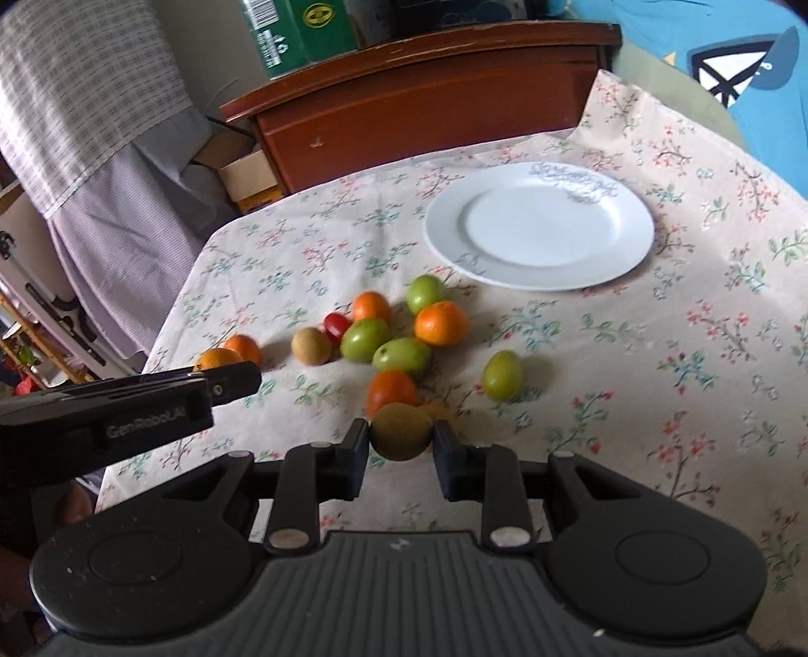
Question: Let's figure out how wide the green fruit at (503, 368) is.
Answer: 2.2cm

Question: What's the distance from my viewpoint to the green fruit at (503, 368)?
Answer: 20.1cm

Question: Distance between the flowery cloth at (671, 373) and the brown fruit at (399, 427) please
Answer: 17.1cm

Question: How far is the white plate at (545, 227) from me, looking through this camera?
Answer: 29.9cm

